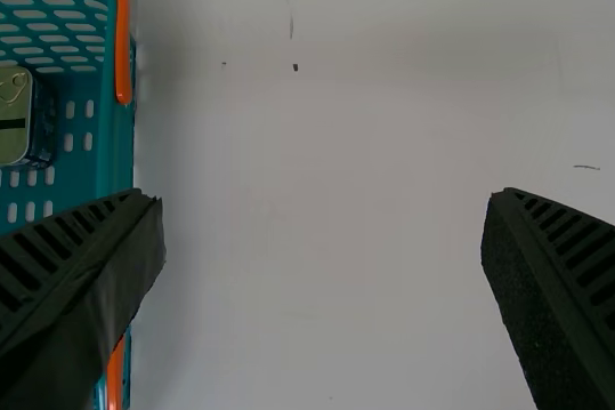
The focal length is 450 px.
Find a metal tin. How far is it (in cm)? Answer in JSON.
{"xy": [23, 111], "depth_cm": 43.2}
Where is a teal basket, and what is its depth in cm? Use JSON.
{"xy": [53, 8], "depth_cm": 37.4}
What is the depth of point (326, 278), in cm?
34.0
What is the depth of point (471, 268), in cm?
34.9
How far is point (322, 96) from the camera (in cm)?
36.7
